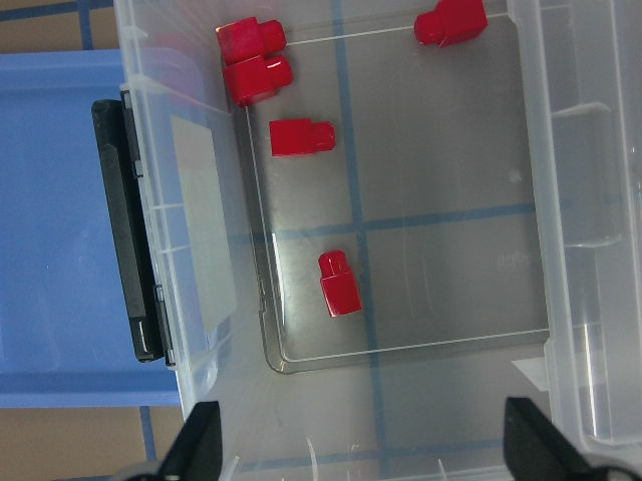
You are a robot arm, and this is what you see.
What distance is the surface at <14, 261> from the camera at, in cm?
In this image, the depth of the surface at <14, 261> is roughly 46.3 centimeters.
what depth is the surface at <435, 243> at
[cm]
The camera sees the surface at <435, 243> at a depth of 45.2 centimeters.
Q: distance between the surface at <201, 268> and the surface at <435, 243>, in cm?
In the real scene, the surface at <201, 268> and the surface at <435, 243> are separated by 23.3 centimeters, point to point.
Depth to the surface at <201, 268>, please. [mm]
Relative to the camera, the surface at <201, 268> sits at a depth of 325 millimeters.
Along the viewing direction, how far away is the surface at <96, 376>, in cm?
From where the picture was taken, the surface at <96, 376> is about 47.0 centimeters away.
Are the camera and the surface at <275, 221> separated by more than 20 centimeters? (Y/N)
Y
